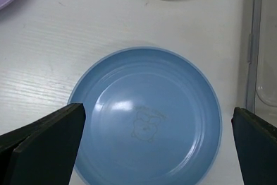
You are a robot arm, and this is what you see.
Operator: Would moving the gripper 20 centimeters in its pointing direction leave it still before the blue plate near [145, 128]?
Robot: No
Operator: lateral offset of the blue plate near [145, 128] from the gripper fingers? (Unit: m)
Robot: left: 0.024
